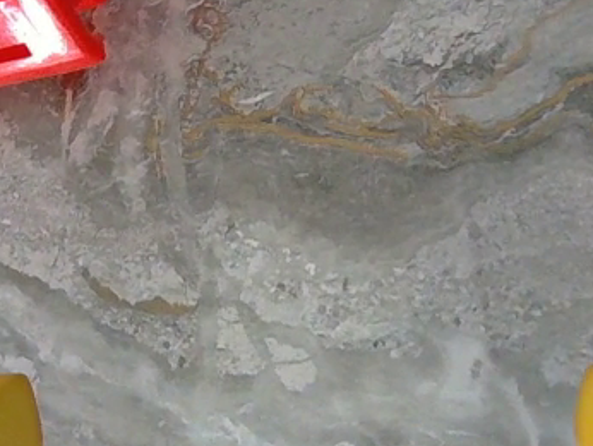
the depth at point (571, 162)?
Around 6.6 in.

the depth at point (317, 349)?
Around 7.5 in.

the depth at point (89, 126)?
Around 8.2 in.

the depth at point (285, 409)?
Around 7.6 in.

the depth at point (21, 265)?
Around 8.6 in.

